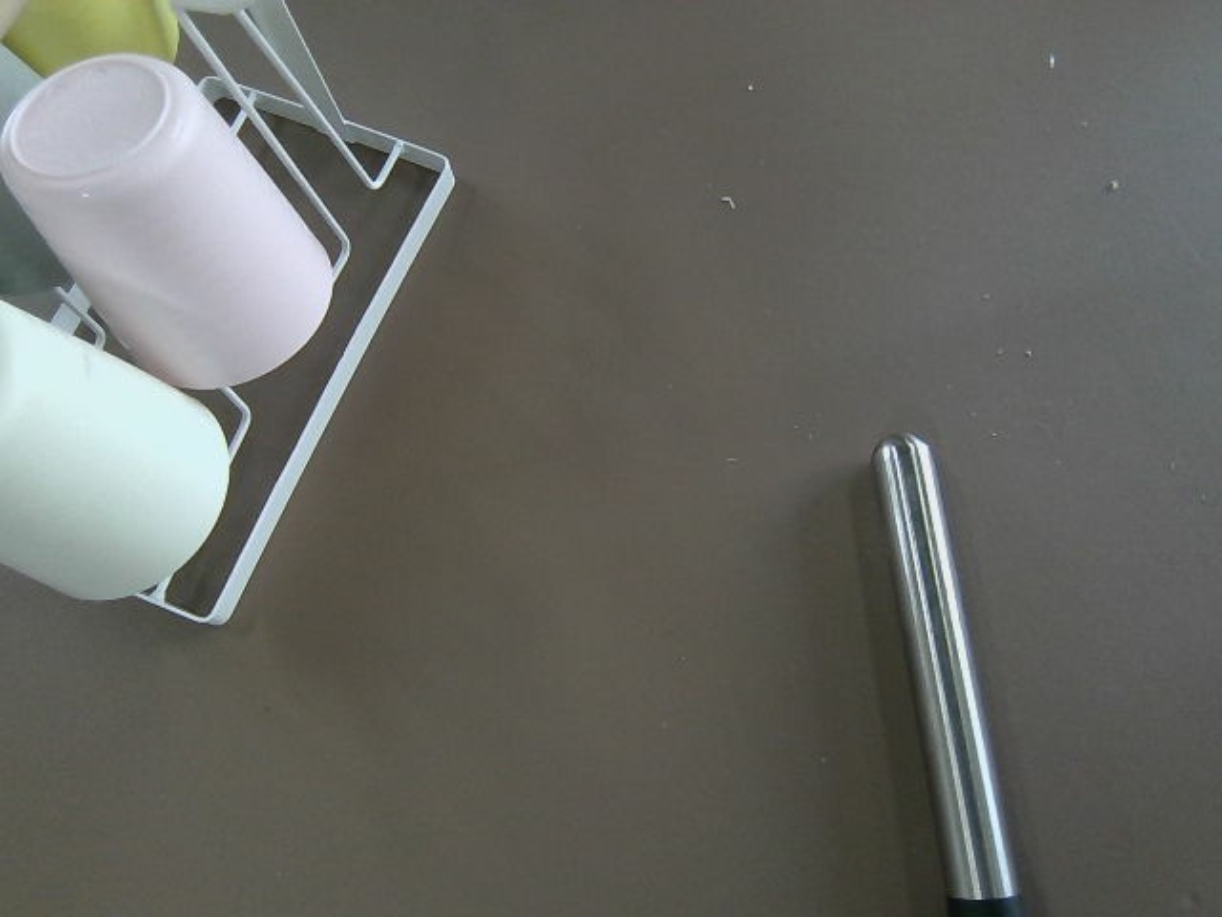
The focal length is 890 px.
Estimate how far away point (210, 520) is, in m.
0.285
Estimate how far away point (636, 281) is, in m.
0.402
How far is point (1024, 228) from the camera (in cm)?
40.4
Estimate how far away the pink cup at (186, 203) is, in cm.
25.8
